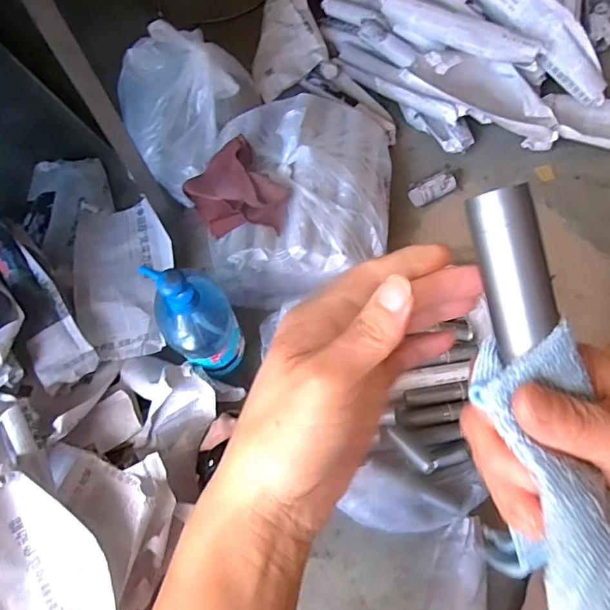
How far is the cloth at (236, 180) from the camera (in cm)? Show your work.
Endpoints: (213, 156), (279, 233)
Real size ≈ 14.7 cm
Size in the image = √((279 - 213)² + (233 - 156)²) = 101 px
Focal length ≈ 480 px
Distance from the camera = focal length × real size / size in the image = 480 × 14.7 / 101 = 69.9 cm
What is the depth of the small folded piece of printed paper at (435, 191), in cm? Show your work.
Endpoints: (409, 200), (455, 177)
Real size ≈ 8.7 cm
Size in the image = √((455 - 409)² + (200 - 177)²) = 51 px
Distance from the camera = focal length × real size / size in the image = 480 × 8.7 / 51 = 81.9 cm
